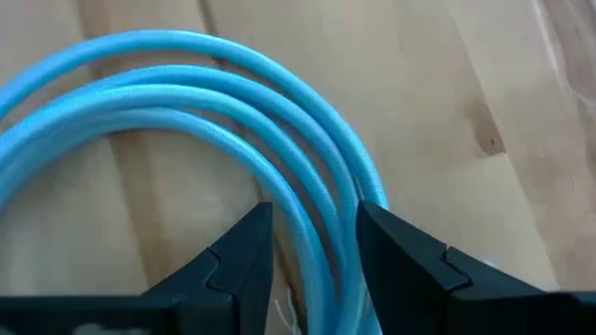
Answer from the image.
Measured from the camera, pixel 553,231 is 12.5 centimeters away.
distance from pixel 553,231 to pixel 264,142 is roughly 10.3 centimeters
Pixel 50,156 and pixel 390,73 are 12.0 centimeters apart.
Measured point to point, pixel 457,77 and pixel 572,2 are 5.3 centimeters apart.
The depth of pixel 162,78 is 11.9 centimeters.
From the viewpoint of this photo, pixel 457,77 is 13.0 centimeters away.
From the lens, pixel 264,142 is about 12.4 centimeters away.
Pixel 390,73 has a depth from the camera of 12.9 centimeters.
